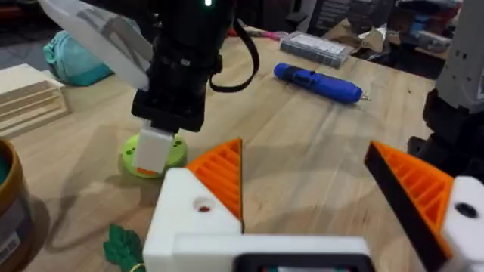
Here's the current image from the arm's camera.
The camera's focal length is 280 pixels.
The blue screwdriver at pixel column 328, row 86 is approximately 4.5 cm in width.
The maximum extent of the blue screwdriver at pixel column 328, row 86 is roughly 23.1 cm.
